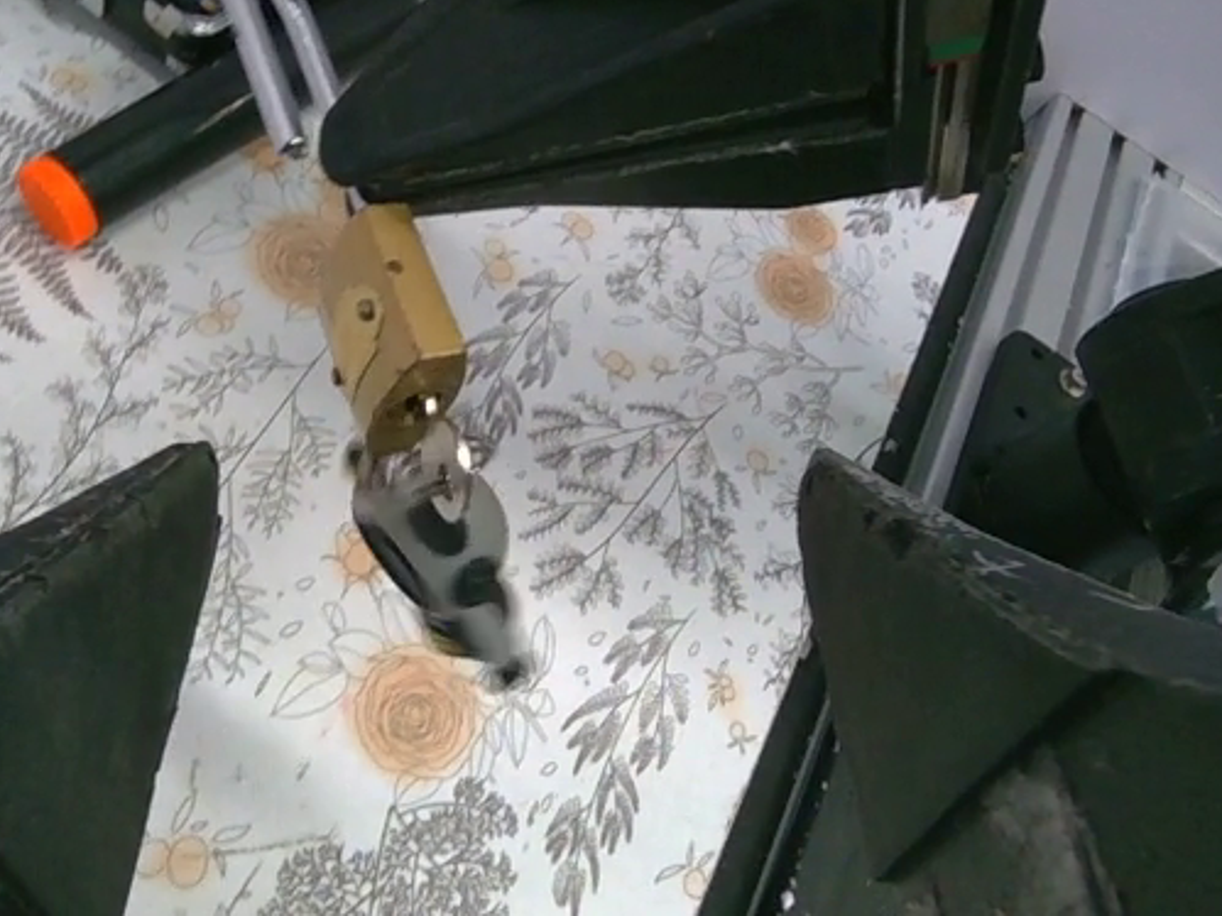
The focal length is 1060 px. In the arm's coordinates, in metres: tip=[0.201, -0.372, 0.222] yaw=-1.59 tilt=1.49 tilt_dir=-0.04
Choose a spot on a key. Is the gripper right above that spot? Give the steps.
Key: at (446, 537)
Where the gripper would land: (482, 497)
Gap right in the image ≈ -0.005 m
Gap up in the image ≈ -0.007 m
Image right, in the arm's axes = (cos(yaw), sin(yaw)) = (cos(-1.59), sin(-1.59)) = (-0.019, -1.000)
Image up, in the arm's axes = (-sin(yaw), cos(yaw)) = (1.000, -0.019)
Move = gap right × image right + gap up × image up = -0.005 × (-0.019, -1.000) + (-0.007) × (1.000, -0.019) = (-0.007, 0.005) m
New position = tip + move = (0.201, -0.372) + (-0.007, 0.005) = (0.194, -0.367) m
Length of the move = √((-0.007)² + 0.005²) = 0.009 m
Lined up (within 0.02 m)? 0.009 < 0.02, so yes
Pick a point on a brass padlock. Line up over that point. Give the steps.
Brass padlock: at (390, 317)
Where the gripper would land: (482, 497)
Gap right in the image ≈ -0.019 m
Gap up in the image ≈ 0.015 m
Image right, in the arm's axes = (cos(yaw), sin(yaw)) = (cos(-1.59), sin(-1.59)) = (-0.019, -1.000)
Image up, in the arm's axes = (-sin(yaw), cos(yaw)) = (1.000, -0.019)
Move = gap right × image right + gap up × image up = -0.019 × (-0.019, -1.000) + 0.015 × (1.000, -0.019) = (0.015, 0.019) m
New position = tip + move = (0.201, -0.372) + (0.015, 0.019) = (0.216, -0.353) m
Length of the move = √(0.015² + 0.019²) = 0.024 m
Lined up already (within 0.02 m)? 0.024 ≥ 0.02, so no
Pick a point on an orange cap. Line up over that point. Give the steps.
Orange cap: at (57, 202)
Where the gripper would land: (482, 497)
Gap right in the image ≈ -0.106 m
Gap up in the image ≈ 0.170 m
Image right, in the arm's axes = (cos(yaw), sin(yaw)) = (cos(-1.59), sin(-1.59)) = (-0.019, -1.000)
Image up, in the arm's axes = (-sin(yaw), cos(yaw)) = (1.000, -0.019)
Move = gap right × image right + gap up × image up = -0.106 × (-0.019, -1.000) + 0.170 × (1.000, -0.019) = (0.172, 0.103) m
New position = tip + move = (0.201, -0.372) + (0.172, 0.103) = (0.373, -0.269) m
Length of the move = √(0.172² + 0.103²) = 0.200 m
Lined up already (within 0.02 m)? 0.200 ≥ 0.02, so no
